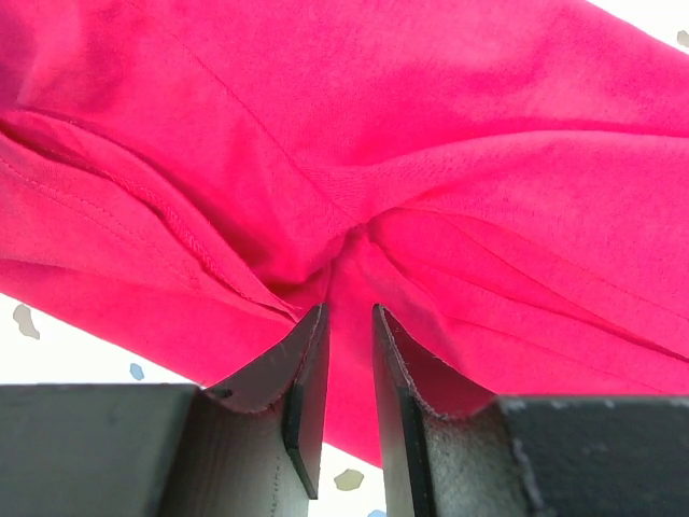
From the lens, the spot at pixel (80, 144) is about 162 mm away.
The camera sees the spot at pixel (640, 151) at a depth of 157 mm.
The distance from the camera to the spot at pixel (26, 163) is 163 mm.
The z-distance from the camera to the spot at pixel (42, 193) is 168 mm.
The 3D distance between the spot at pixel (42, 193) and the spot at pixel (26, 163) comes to 12 mm.
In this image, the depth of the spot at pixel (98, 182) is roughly 164 mm.
